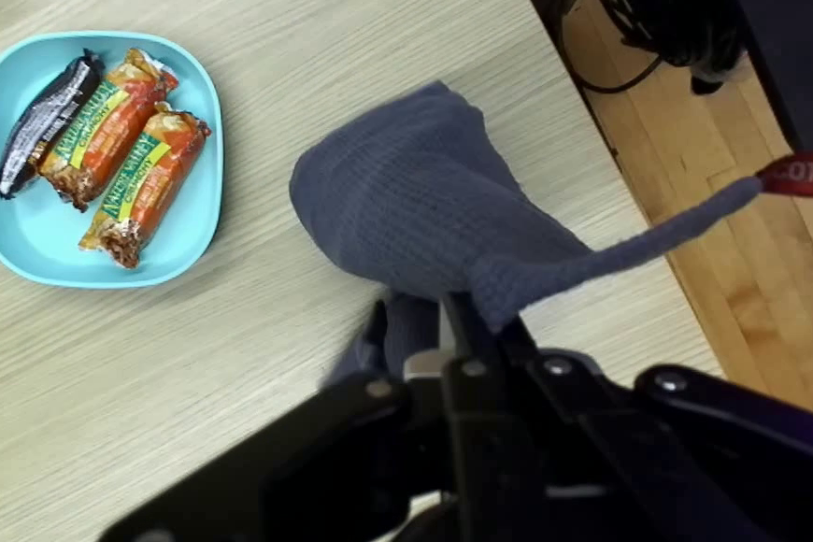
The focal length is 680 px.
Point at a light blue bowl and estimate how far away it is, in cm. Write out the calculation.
Location: (34, 227)
Edge pixels: (98, 32), (98, 288)
Apparent size = 288 - 32 = 256 px
Real size ≈ 18.8 cm
Distance from the camera = focal length * real size / apparent size = 680 * 18.8 / 256 = 49.9 cm
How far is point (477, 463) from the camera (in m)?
0.09
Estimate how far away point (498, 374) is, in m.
0.12
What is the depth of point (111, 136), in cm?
49.7
